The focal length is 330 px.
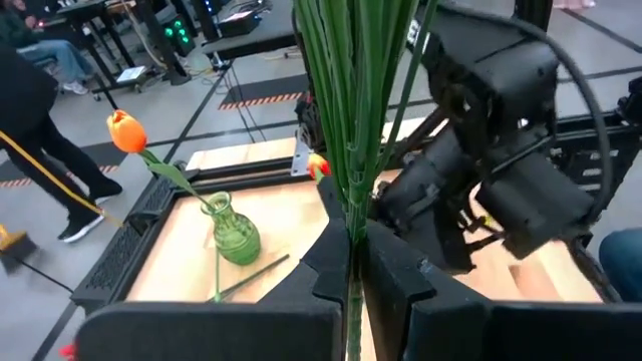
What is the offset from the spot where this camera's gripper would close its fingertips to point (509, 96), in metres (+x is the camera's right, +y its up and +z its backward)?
(0.111, 0.076, -0.101)

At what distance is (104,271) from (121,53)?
3.939 meters

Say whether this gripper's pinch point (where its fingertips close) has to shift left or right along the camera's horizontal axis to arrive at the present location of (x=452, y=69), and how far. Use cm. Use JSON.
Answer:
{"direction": "right", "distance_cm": 8.1}

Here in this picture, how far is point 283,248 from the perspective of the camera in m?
0.581

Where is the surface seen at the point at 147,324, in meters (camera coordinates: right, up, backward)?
(-0.019, -0.015, -0.035)

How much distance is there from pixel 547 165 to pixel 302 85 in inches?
120.07

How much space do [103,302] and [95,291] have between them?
0.188 feet

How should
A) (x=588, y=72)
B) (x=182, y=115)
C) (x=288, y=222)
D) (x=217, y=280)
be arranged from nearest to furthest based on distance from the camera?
(x=217, y=280), (x=288, y=222), (x=588, y=72), (x=182, y=115)

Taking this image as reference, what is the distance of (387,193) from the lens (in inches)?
12.73

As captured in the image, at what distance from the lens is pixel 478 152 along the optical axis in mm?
242

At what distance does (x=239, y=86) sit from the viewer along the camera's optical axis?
11.070 feet

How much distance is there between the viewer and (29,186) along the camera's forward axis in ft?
9.265

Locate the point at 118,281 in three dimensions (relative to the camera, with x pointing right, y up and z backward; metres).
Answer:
(-0.368, -0.175, -0.579)

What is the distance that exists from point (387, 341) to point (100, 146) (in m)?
3.635

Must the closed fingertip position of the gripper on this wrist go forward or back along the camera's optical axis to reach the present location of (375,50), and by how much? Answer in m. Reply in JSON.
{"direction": "back", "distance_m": 0.030}

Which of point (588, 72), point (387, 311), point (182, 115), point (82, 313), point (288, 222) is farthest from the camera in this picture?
point (182, 115)

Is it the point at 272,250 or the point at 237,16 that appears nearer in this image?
the point at 272,250

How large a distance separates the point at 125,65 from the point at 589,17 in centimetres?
510.9

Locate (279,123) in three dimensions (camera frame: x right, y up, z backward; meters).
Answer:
(-0.360, 0.487, -2.643)

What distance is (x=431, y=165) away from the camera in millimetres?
295

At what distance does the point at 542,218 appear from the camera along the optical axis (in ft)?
0.763

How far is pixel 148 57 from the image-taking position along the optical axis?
13.620ft

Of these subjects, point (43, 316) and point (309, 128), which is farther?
point (43, 316)

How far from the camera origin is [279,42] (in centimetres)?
110.8

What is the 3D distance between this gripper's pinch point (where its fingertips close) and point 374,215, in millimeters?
216

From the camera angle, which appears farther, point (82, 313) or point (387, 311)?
point (82, 313)

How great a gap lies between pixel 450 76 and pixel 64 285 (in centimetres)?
231.2
